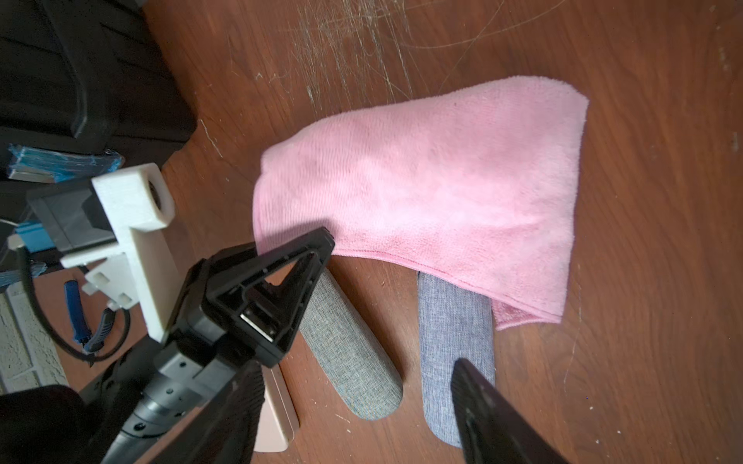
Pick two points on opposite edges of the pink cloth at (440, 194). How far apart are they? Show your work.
Physical size ~ 21.5 cm
Endpoints: (260, 176), (573, 208)
Size in the image = sqrt((573 - 260)**2 + (208 - 176)**2) = 315 px
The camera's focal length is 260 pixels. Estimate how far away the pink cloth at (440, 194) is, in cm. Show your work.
Distance = focal length * physical size / size in the image = 260 * 21.5 / 315 = 17.7 cm
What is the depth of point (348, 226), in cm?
18.6
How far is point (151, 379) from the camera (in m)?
0.158
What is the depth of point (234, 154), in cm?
30.8
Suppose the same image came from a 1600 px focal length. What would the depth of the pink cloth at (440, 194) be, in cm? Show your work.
Distance = focal length * physical size / size in the image = 1600 * 21.5 / 315 = 109.2 cm
